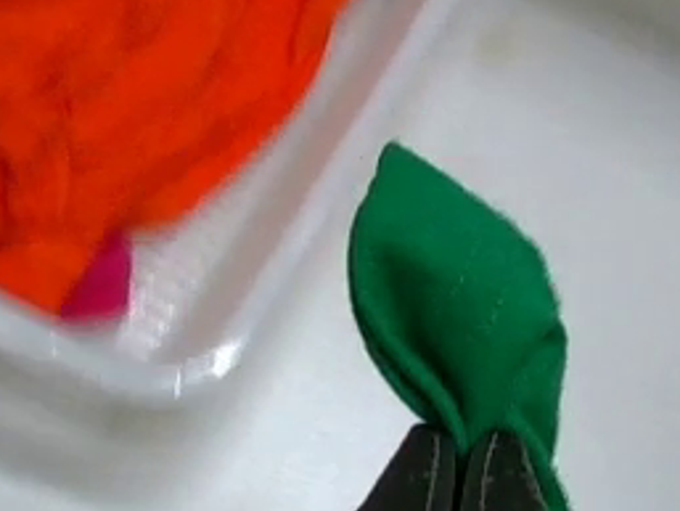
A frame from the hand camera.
How far does the point at <141, 379> lie from the point of view of this shot?
a: 414 millimetres b: 229 millimetres
Answer:
a
What's the range from the camera to the point at <395, 483>?
a: 58 millimetres b: 118 millimetres c: 29 millimetres d: 14 millimetres
Answer:
b
How much greater is the camera distance to the point at <519, 75> than to the point at <255, 377>?
a: 102 millimetres b: 201 millimetres
Answer:
a
The point at <392, 480> — depth?
a: 364 millimetres b: 119 millimetres c: 208 millimetres d: 637 millimetres
Answer:
b
